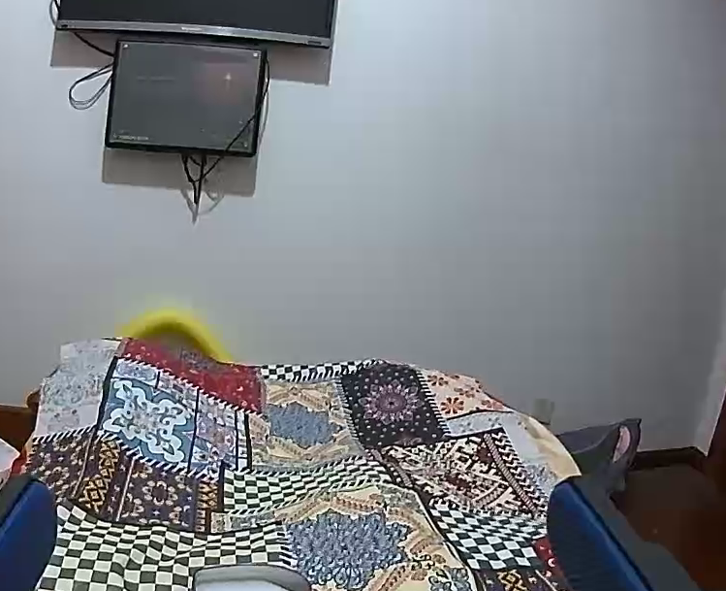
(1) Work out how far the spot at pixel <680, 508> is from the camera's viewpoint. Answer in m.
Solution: Approximately 1.86 m.
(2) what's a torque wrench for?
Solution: tightening bolts to a set torque
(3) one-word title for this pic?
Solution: Patchwork
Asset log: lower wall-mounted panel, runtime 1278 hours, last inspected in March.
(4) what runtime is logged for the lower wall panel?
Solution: 1278 hours
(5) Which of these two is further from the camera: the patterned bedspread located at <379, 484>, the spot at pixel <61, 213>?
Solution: The spot at pixel <61, 213>.
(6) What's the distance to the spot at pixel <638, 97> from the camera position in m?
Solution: Approximately 1.81 m.
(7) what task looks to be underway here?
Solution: no clear task, nothing being handled
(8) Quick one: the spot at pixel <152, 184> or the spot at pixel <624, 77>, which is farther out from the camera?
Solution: The spot at pixel <624, 77>.
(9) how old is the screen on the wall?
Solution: The photo can't tell me how old it is.
